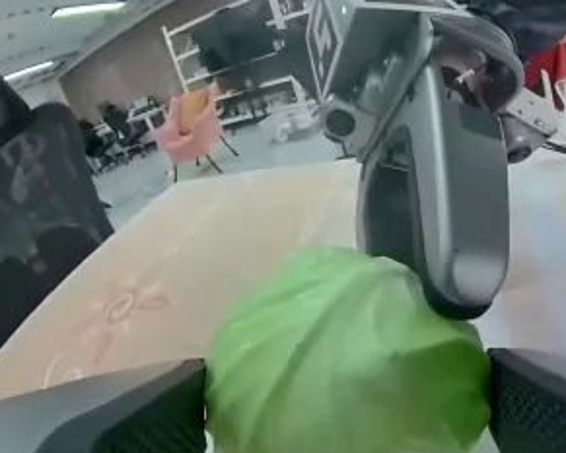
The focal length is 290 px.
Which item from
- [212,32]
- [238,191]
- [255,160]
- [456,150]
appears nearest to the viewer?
[456,150]

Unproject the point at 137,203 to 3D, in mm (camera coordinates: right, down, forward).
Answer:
(-1659, -246, 3250)

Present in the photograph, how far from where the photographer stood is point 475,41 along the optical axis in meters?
0.095

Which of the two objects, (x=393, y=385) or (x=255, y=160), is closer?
(x=393, y=385)

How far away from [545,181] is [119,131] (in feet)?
21.300

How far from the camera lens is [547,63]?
2.628ft

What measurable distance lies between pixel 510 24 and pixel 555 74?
126.8 centimetres

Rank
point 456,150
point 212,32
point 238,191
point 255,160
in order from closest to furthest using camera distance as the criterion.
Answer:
point 456,150 → point 238,191 → point 255,160 → point 212,32

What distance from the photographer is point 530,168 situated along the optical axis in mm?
230

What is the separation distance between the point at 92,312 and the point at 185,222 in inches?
5.93

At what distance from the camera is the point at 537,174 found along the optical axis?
8.59 inches

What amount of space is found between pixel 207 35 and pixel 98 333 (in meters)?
4.970

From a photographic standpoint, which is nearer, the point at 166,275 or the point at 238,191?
the point at 166,275

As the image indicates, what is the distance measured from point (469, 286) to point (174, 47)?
548.8cm

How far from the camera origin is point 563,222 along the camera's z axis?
0.532 ft

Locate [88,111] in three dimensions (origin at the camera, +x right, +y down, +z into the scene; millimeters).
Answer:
(-4058, -2245, 5396)

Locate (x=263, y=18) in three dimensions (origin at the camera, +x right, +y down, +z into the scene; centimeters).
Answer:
(-38.3, -298.2, 369.0)

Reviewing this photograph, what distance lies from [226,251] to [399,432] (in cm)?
24.3

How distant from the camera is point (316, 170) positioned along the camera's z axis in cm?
38.5

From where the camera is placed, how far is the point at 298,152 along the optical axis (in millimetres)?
3037

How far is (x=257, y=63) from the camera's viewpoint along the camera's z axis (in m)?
4.111

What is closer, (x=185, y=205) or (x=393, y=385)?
(x=393, y=385)

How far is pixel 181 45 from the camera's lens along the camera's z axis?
425.0cm
